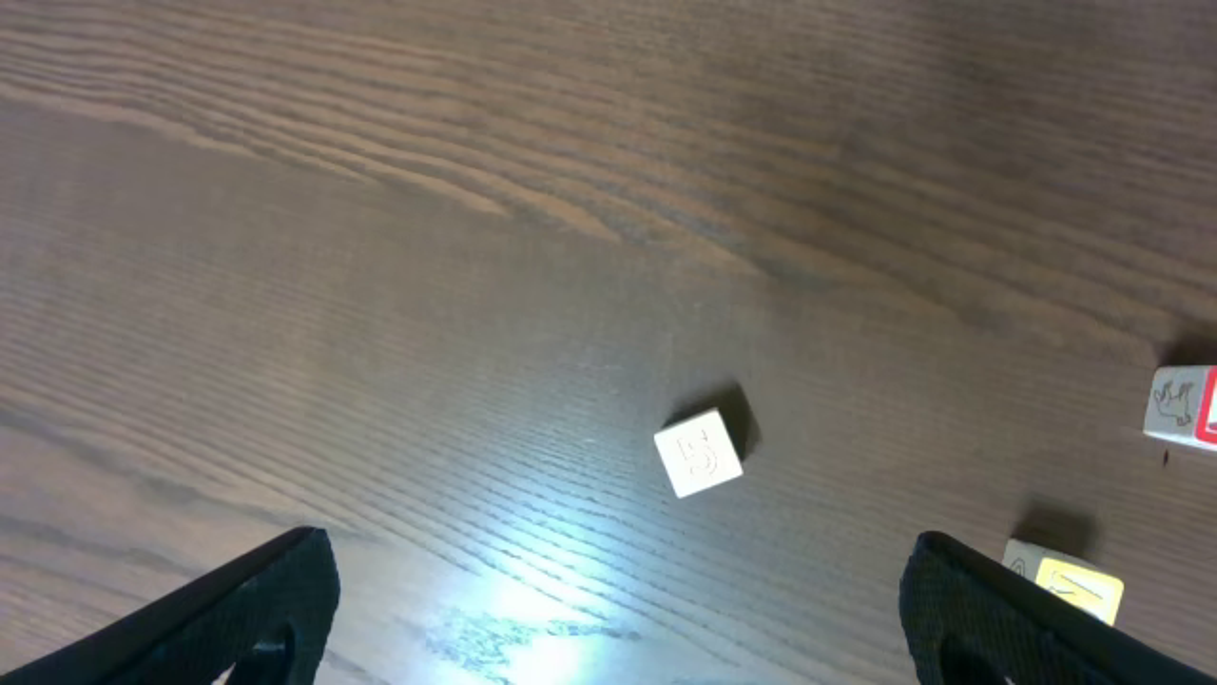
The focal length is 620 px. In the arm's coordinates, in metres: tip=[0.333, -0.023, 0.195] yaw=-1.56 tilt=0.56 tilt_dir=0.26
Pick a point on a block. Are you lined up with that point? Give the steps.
Block: at (698, 455)
Spot straight below the gripper: (671, 454)
Offset right in the image ~ 0.012 m
Offset up in the image ~ 0.000 m
Image right, in the arm's axes = (cos(yaw), sin(yaw)) = (cos(-1.56), sin(-1.56)) = (0.011, -1.000)
Image up, in the arm's axes = (-sin(yaw), cos(yaw)) = (1.000, 0.011)
Move = offset right * image right + offset up * image up = 0.012 * (0.011, -1.000) + 0.000 * (1.000, 0.011) = (0.000, -0.012) m
Goal = tip + move = (0.333, -0.023) + (0.000, -0.012) = (0.333, -0.035) m
Distance to move = sqrt(0.000**2 + (-0.012)**2) = 0.012 m
Lined up (within 0.02 m)? 0.012 < 0.02, so yes
